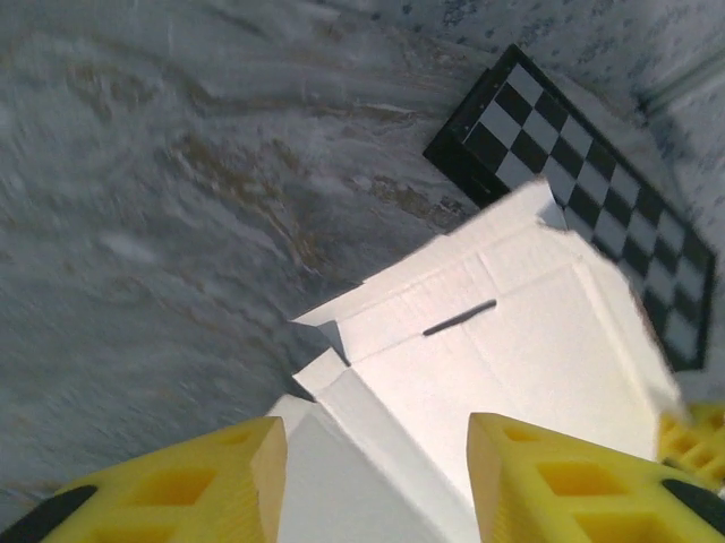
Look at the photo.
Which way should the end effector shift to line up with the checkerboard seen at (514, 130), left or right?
Right!
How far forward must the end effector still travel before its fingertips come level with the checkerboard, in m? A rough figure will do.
I'd say 0.38 m.
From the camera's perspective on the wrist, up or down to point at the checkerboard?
Up.
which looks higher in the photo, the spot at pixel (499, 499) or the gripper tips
In the photo, the gripper tips appear higher than the spot at pixel (499, 499).
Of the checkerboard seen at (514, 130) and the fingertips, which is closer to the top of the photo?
The checkerboard seen at (514, 130) is closer to the top edge than the fingertips.
